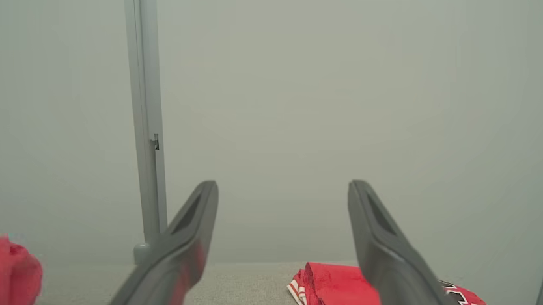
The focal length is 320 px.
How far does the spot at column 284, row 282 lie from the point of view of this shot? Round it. That's 42 cm.
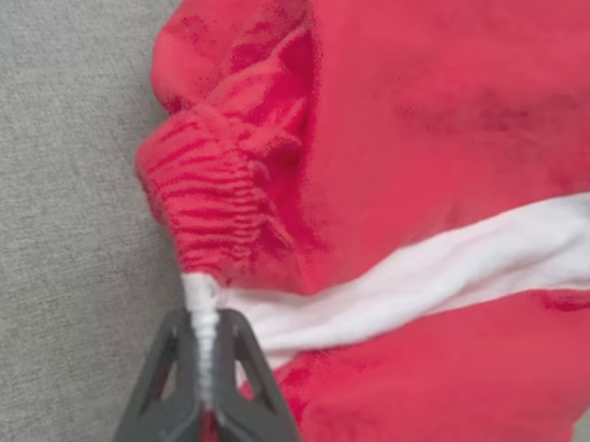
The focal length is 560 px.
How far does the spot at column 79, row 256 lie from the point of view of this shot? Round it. That's 16 cm.
